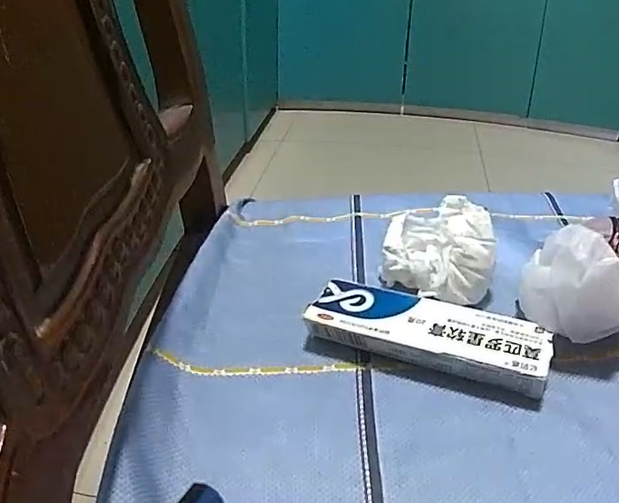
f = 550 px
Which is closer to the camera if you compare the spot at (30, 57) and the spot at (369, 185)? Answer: The spot at (30, 57).
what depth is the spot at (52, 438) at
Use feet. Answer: 0.5ft.
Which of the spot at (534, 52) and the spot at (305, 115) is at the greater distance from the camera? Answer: The spot at (305, 115).
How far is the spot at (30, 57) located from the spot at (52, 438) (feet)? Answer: 0.5ft.
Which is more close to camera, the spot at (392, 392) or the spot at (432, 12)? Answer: The spot at (392, 392).
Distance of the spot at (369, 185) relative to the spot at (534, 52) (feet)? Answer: 2.5ft.
